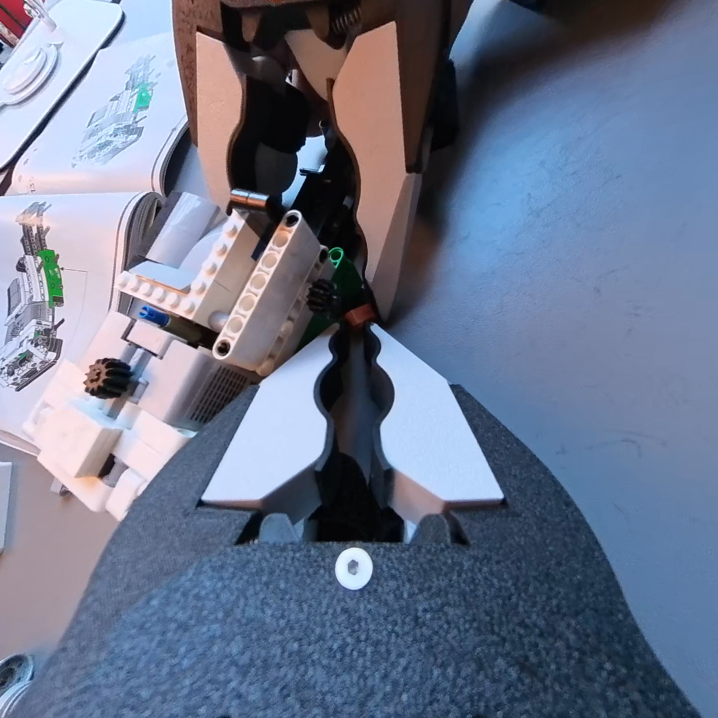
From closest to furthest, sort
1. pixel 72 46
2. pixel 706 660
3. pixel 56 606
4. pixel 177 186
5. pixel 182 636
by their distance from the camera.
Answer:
pixel 182 636
pixel 706 660
pixel 56 606
pixel 177 186
pixel 72 46

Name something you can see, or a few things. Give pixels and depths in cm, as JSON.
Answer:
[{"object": "lego model", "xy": [217, 310], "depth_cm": 10.8}, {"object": "small black gear", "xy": [321, 296], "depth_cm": 10.8}, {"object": "open instruction booklet", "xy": [46, 272], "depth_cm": 22.5}, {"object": "grey counter", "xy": [563, 272], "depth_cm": 13.6}, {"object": "green pin", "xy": [337, 257], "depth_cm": 13.5}]

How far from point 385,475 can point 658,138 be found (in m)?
0.195

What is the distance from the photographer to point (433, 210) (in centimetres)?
16.2

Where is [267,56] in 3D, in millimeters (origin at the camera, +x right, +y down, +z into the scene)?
(-39, -130, 129)

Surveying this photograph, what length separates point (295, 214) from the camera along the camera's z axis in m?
0.103

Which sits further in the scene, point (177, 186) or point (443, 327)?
point (177, 186)

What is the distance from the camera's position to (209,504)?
0.207 feet

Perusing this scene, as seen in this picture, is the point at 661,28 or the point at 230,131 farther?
the point at 661,28

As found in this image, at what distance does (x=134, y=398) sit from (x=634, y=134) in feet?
0.785

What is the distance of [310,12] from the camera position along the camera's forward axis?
3.94 inches

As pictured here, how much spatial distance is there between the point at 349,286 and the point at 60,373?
11.5cm

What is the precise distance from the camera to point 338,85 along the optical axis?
10.5 centimetres

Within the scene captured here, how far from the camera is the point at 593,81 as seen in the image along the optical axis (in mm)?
154

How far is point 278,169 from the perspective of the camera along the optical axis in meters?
0.163

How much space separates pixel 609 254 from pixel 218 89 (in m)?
0.179

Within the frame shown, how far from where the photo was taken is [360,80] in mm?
102

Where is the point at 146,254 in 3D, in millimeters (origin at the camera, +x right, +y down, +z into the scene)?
(-86, -42, 122)
